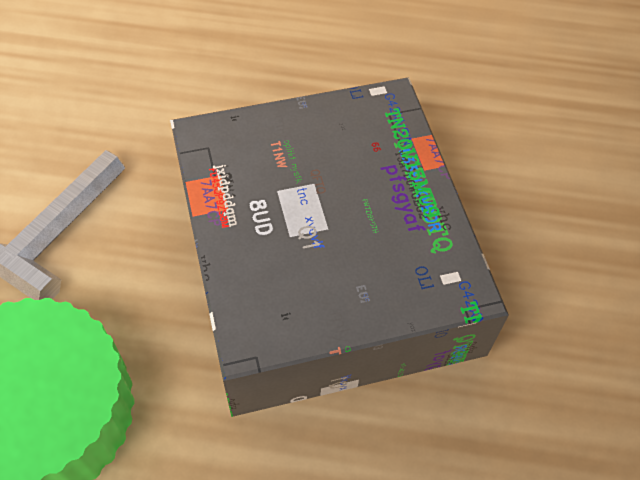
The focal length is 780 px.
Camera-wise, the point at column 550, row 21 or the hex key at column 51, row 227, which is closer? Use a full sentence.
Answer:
Between the point at column 550, row 21 and the hex key at column 51, row 227, the one that comes first in depth is the hex key at column 51, row 227.
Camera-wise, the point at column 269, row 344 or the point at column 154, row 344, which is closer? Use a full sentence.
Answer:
Between the point at column 269, row 344 and the point at column 154, row 344, the one that comes first in depth is the point at column 269, row 344.
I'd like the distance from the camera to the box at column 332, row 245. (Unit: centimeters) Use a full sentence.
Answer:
The box at column 332, row 245 sits 21.0 centimeters from the camera.
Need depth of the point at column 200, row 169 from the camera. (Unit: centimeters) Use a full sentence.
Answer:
From the lens, the point at column 200, row 169 is about 22.2 centimeters away.
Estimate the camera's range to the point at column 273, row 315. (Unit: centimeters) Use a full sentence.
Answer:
The distance between the lens and the point at column 273, row 315 is 19.9 centimeters.
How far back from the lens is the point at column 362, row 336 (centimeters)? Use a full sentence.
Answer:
In this image, the depth of the point at column 362, row 336 is roughly 19.6 centimeters.
